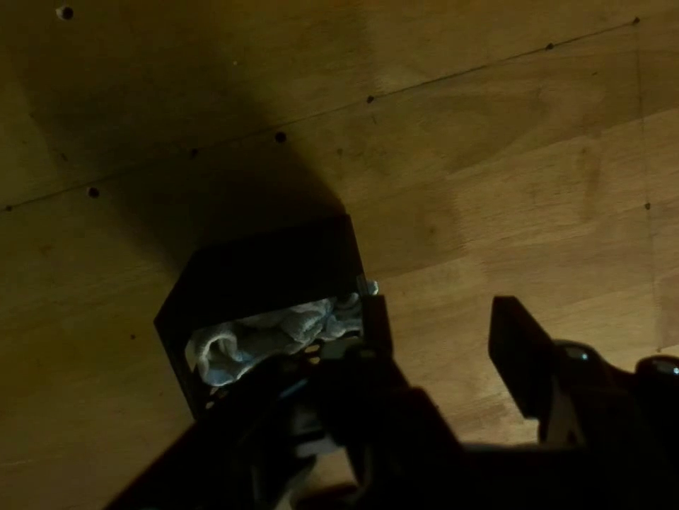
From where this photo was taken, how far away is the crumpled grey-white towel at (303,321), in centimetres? approx. 36.3 centimetres
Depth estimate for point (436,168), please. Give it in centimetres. approx. 43.3 centimetres
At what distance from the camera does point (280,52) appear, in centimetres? approx. 39.5 centimetres
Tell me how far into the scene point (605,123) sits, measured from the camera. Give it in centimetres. approx. 42.6 centimetres
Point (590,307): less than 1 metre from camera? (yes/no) yes
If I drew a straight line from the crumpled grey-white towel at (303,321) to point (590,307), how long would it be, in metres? approx. 0.292 metres
